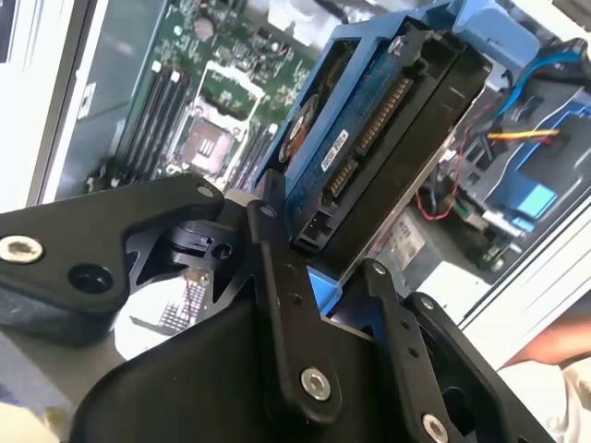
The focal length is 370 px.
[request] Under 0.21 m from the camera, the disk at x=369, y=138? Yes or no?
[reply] yes
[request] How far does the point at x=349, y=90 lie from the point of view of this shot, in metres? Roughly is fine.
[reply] Roughly 0.13 m.
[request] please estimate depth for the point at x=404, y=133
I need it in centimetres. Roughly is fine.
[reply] Looks like 10 cm.
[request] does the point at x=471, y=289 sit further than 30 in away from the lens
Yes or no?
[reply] no
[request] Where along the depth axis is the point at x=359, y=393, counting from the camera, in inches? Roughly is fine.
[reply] Approximately 3 in.
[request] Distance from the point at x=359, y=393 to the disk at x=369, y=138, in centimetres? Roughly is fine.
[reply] They're about 7 cm apart.
